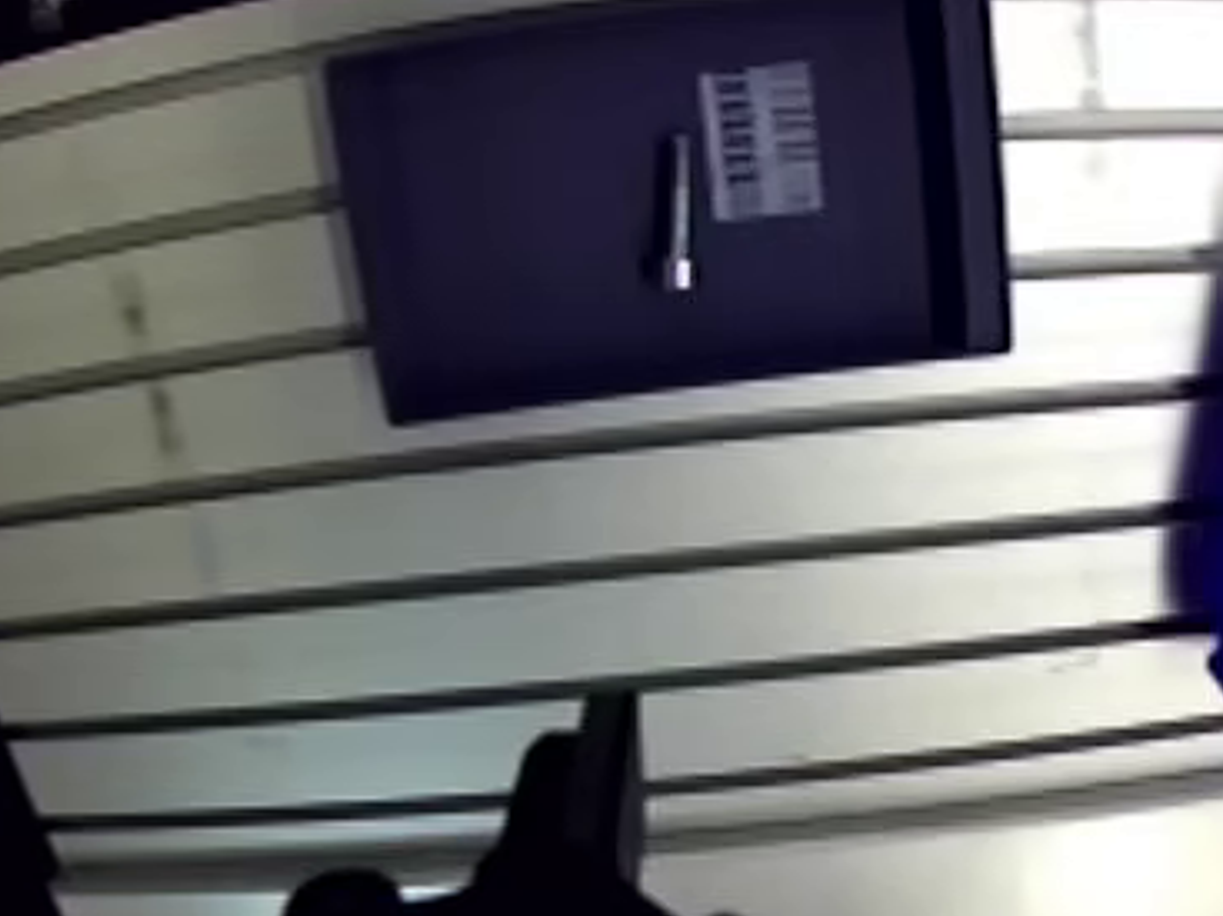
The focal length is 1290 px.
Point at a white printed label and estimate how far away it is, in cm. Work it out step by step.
Pixel: (758, 101)
Endpoints: (708, 147), (818, 136)
Apparent size = √((818 - 708)² + (147 - 136)²) = 111 px
Physical size ≈ 3.6 cm
Distance = focal length × physical size / apparent size = 1290 × 3.6 / 111 = 41.8 cm
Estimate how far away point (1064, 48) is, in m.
0.40
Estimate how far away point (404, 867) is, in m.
0.53
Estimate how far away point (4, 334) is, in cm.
42.3
